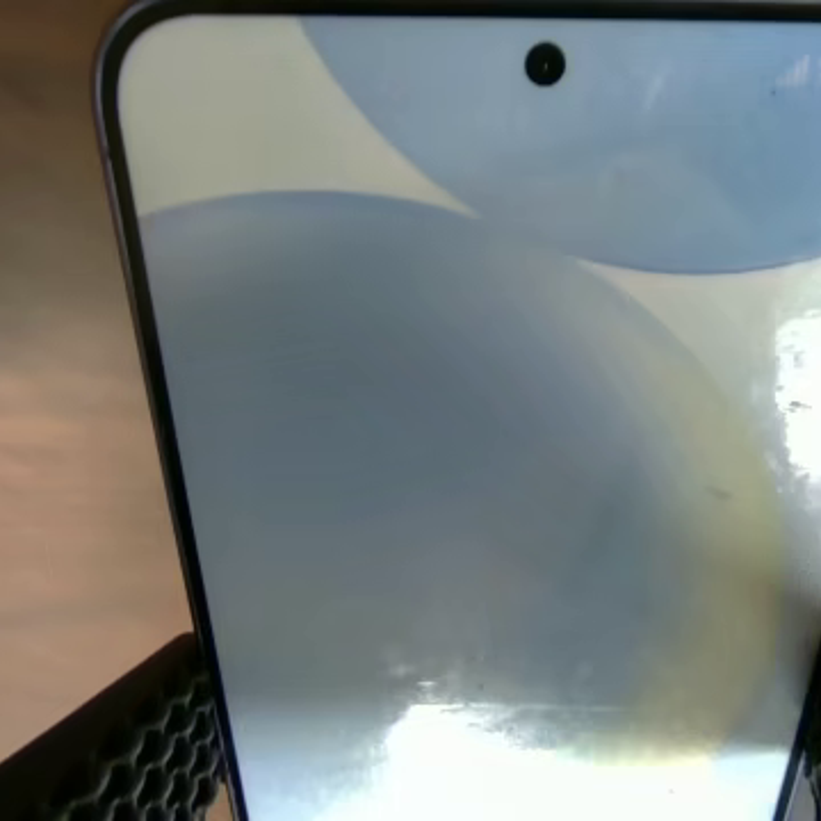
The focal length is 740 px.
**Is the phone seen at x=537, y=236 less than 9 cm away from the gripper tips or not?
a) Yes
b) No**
a)

